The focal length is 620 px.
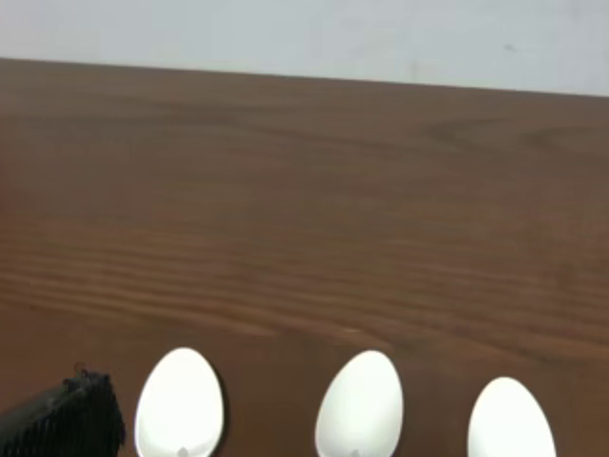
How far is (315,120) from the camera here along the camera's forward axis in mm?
543

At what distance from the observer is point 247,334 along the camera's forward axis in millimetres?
340

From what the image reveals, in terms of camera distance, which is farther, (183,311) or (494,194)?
(494,194)

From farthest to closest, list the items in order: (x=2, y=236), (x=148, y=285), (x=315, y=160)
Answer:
(x=315, y=160)
(x=2, y=236)
(x=148, y=285)

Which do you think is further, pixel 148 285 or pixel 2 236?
pixel 2 236

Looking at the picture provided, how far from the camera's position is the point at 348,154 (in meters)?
0.489

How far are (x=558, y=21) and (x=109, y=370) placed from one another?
0.455 m

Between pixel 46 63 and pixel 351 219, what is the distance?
43.0 cm

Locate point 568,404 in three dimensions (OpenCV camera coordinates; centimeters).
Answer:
(12.6, 8.5, 28.4)

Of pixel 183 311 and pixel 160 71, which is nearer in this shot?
pixel 183 311

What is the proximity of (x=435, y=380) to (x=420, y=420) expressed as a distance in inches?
0.97

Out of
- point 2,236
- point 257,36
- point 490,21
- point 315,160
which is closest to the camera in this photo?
point 2,236

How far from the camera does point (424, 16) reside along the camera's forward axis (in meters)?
0.548

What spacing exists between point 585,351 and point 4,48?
0.642 metres

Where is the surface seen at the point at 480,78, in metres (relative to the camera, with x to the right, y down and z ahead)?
(0.170, -0.144, 0.569)

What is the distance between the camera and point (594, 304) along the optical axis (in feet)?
1.101

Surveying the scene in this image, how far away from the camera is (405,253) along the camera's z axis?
38.5 centimetres

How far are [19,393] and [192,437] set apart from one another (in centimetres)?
9.6

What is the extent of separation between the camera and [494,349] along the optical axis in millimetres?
316

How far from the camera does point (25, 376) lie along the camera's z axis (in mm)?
330

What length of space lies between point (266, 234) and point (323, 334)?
99 mm

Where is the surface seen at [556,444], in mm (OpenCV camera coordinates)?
(114, 98, 269)

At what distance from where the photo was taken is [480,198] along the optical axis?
42.8 cm
